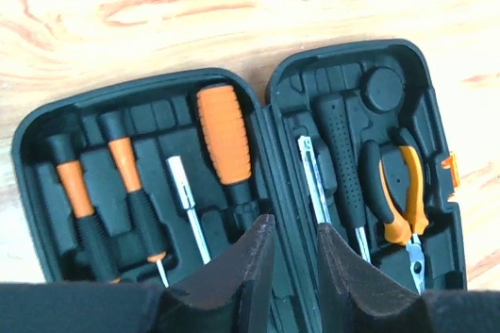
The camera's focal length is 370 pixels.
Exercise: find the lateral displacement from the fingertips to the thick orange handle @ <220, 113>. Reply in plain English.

It's 49 mm left.

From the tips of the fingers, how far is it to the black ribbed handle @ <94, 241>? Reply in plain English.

approx 133 mm

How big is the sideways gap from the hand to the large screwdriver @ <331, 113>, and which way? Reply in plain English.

It's 24 mm right.

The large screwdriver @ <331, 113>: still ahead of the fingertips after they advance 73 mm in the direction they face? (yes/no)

Yes

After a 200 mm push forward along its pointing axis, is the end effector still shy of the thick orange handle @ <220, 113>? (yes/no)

No

